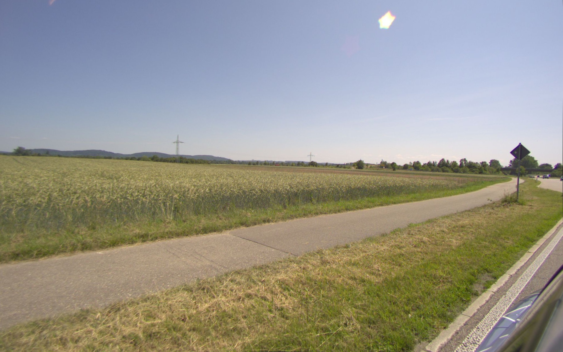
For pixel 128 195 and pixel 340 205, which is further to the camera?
pixel 340 205

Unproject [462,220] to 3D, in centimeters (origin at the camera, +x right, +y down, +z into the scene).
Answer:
(576, 144, 909)

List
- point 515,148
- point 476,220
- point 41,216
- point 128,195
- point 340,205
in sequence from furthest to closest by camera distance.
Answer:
point 515,148
point 340,205
point 476,220
point 128,195
point 41,216

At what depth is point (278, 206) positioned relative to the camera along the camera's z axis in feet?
34.6

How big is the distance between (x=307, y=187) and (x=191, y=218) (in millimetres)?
6394

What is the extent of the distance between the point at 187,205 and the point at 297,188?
4.93m

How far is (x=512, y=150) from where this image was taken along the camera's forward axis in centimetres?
1449

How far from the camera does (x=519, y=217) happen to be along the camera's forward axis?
30.7ft

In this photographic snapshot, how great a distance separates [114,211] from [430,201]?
47.7 feet

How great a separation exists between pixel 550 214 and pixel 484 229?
505 cm

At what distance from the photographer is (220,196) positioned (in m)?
10.5

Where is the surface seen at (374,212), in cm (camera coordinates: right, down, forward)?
(370, 147, 1108)

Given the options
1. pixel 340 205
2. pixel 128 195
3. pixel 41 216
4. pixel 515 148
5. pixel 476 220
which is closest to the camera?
pixel 41 216

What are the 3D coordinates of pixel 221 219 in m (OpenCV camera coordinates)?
(-1.64, 1.32, 8.50)

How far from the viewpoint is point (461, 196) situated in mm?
19513

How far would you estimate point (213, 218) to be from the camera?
8552 mm

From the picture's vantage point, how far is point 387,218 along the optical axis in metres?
9.90

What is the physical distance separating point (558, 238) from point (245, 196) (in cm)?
916

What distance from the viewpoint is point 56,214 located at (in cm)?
707

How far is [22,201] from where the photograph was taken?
7708 mm

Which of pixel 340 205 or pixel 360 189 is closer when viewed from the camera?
pixel 340 205

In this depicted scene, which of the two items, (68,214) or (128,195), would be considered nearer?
(68,214)

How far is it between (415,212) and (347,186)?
12.2 feet
